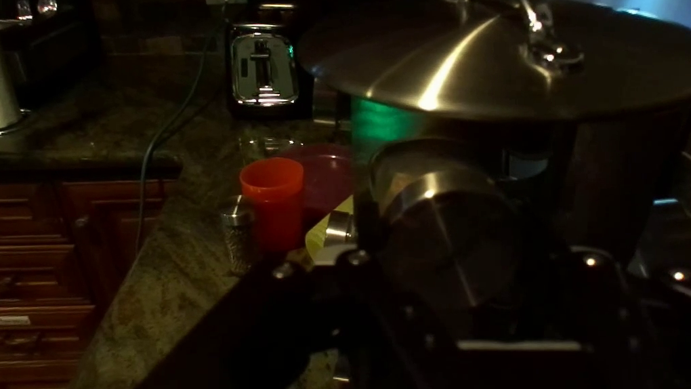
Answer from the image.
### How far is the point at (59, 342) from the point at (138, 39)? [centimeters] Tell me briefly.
Somewhere around 81.9 cm.

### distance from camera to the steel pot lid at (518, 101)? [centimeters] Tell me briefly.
Around 14.5 cm.

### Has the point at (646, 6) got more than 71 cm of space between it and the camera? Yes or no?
no

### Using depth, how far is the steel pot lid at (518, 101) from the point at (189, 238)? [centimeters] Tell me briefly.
About 58.7 cm.

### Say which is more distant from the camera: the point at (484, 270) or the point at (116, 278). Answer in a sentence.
The more distant is the point at (116, 278).

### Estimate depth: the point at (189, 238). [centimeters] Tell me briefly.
66.5 cm or so.

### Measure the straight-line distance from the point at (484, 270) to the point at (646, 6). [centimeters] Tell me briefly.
About 41.8 cm apart.

